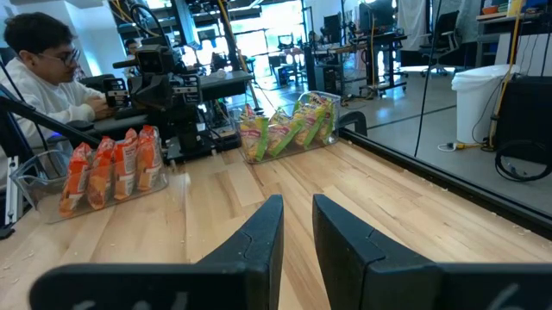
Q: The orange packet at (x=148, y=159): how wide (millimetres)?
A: roughly 45 millimetres
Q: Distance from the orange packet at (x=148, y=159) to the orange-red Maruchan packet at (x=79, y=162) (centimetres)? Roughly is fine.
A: roughly 12 centimetres
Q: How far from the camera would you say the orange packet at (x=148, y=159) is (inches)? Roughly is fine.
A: roughly 23 inches
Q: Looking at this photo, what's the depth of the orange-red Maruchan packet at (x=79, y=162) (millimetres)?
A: roughly 529 millimetres
